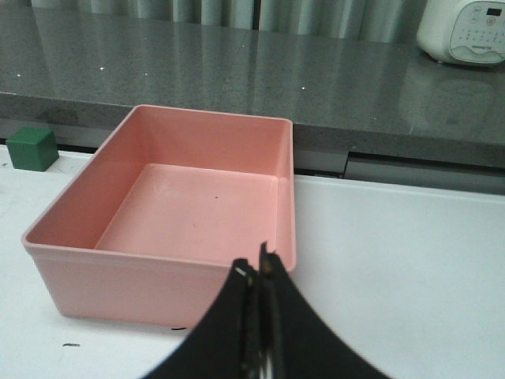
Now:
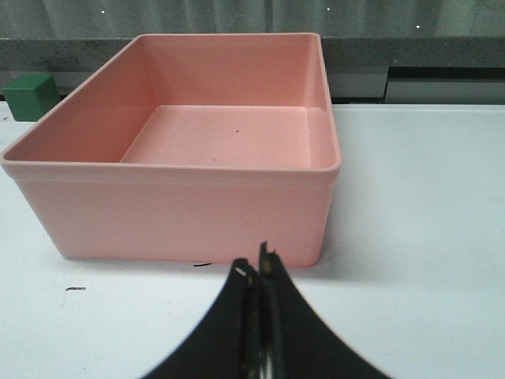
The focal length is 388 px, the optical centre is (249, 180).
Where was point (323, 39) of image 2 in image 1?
[295, 125]
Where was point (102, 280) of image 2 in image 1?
[94, 338]
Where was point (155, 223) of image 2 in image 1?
[143, 295]
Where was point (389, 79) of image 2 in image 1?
[348, 159]
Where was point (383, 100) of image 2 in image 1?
[343, 175]
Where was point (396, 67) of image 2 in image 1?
[354, 152]
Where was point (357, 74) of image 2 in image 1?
[322, 153]
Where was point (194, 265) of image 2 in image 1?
[172, 329]
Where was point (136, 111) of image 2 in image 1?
[128, 173]
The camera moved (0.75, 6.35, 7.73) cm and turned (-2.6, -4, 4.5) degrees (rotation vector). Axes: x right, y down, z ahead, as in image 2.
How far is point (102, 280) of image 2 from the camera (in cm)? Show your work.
Match in image 1: (94, 338)
Lens distortion: small
Corrected for the turn = (94, 338) rotated by (2.6, 4, -4.5) degrees = (139, 324)
Shift in y = 324 - 280 = 44 px
Pixels from centre = 324 - 180 = 144 px
Depth = (focal length * move down - pixels from centre * move ahead) / shift = (388 * 6.35 - 144 * 7.73) / 44 = (2463.8 - 1113.12) / 44 = 1350.68 / 44 = 30.7 cm
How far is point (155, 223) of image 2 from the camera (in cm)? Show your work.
Match in image 1: (143, 295)
Lens distortion: small
Corrected for the turn = (143, 295) rotated by (2.6, 4, -4.5) degrees = (181, 281)
Shift in y = 281 - 223 = 58 px
Pixels from centre = 281 - 180 = 101 px
Depth = (focal length * move down - pixels from centre * move ahead) / shift = (388 * 6.35 - 101 * 7.73) / 58 = (2463.8 - 780.73) / 58 = 1683.07 / 58 = 29.0 cm
